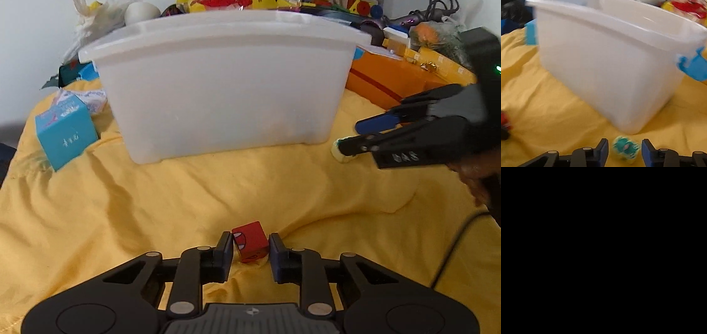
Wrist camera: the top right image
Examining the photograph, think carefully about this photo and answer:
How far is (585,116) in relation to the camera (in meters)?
0.21

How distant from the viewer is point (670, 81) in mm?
175

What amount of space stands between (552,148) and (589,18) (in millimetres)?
143

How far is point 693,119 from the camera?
214mm

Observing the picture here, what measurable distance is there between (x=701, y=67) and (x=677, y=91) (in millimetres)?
145

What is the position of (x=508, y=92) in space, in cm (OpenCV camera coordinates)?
(-16.3, 0.9, 23.5)

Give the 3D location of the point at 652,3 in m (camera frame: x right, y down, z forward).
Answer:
(0.174, -0.317, 0.535)

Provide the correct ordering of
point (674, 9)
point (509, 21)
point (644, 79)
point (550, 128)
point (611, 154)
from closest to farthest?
point (644, 79), point (611, 154), point (550, 128), point (674, 9), point (509, 21)

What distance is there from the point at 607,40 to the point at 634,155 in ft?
0.40

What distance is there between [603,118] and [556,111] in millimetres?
67

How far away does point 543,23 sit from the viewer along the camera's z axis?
0.745ft

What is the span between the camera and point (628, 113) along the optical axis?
174 mm

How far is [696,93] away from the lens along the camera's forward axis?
269mm

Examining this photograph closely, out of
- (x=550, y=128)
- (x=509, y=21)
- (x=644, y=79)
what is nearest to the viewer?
(x=644, y=79)

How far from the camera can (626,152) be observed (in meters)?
0.16

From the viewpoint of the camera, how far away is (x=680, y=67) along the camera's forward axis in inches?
5.46

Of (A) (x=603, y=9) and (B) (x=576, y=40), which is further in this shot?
(A) (x=603, y=9)

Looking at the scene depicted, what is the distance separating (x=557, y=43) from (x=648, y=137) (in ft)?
0.59

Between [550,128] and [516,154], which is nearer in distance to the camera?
[516,154]

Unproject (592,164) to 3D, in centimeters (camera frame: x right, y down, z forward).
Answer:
(-0.8, 5.0, 8.9)

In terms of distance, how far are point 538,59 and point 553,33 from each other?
0.12 m

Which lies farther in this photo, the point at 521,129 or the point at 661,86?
the point at 521,129

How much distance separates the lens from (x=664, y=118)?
0.708ft
